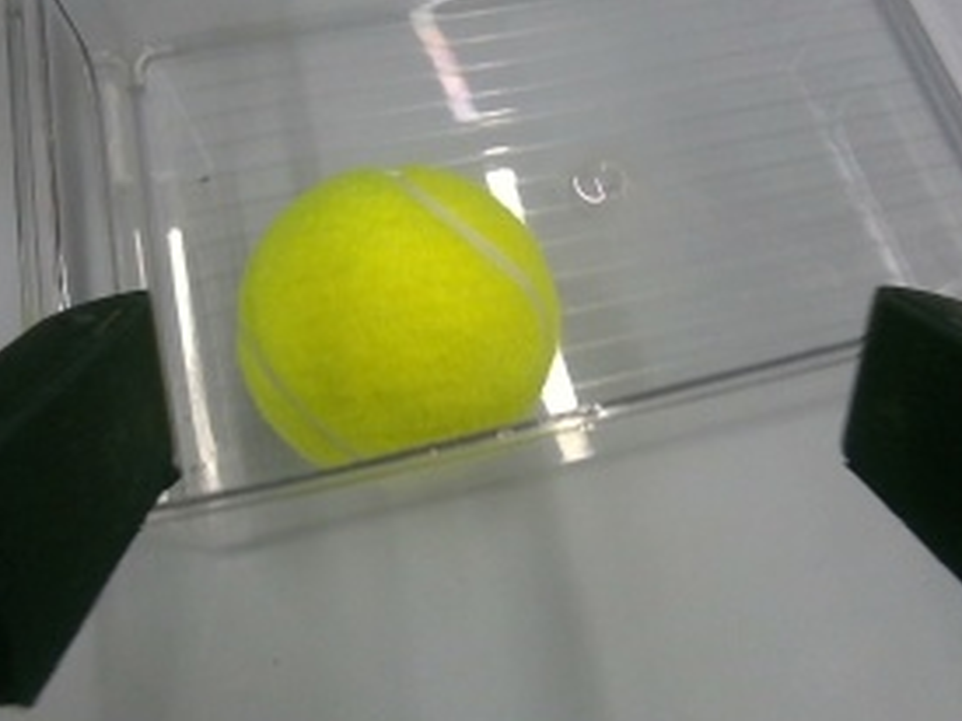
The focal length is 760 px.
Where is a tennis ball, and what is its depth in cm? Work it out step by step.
Pixel: (397, 295)
Endpoints: (358, 169), (426, 441)
Size in the image = sqrt((426 - 358)**2 + (441 - 169)**2) = 280 px
Physical size ~ 5.4 cm
Distance = focal length * physical size / size in the image = 760 * 5.4 / 280 = 14.7 cm
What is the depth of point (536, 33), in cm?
24.5
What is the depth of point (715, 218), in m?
0.224
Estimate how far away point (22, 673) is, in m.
0.065
